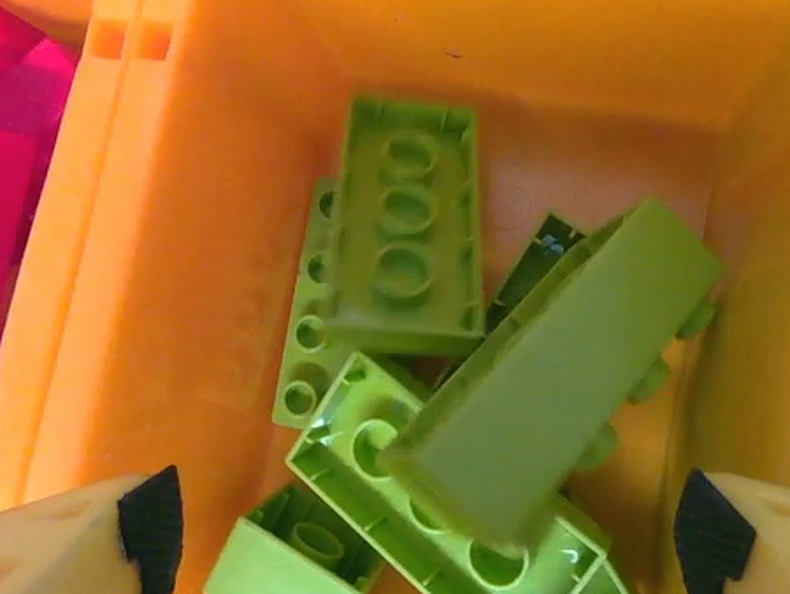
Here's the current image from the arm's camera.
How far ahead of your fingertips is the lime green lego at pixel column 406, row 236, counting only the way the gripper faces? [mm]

67

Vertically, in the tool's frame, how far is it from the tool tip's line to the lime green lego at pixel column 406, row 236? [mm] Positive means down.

-10

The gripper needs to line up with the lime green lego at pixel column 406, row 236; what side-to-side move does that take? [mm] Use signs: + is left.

4

